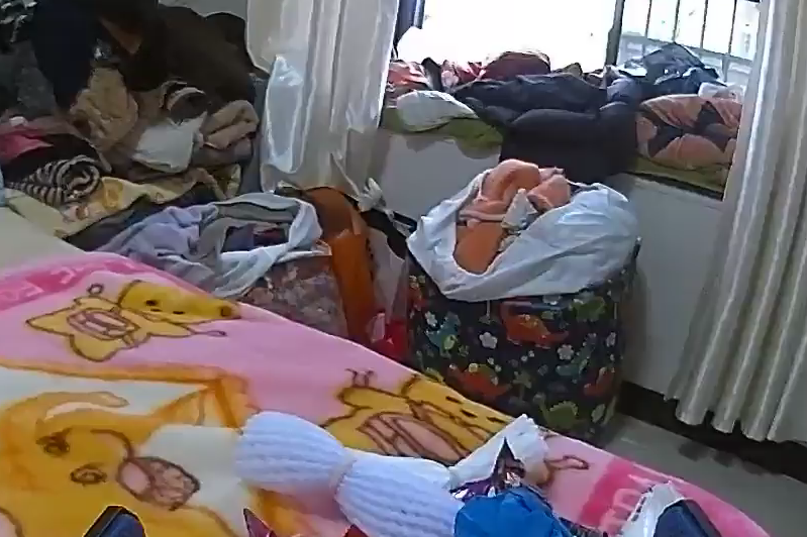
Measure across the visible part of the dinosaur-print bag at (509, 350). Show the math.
Real span ≈ 49.7 cm
Endpoints: (409, 350), (623, 350)
Span in the image = 623 - 409 = 214 px
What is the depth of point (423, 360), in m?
1.457
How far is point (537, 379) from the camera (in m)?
1.293
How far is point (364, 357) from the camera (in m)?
0.602
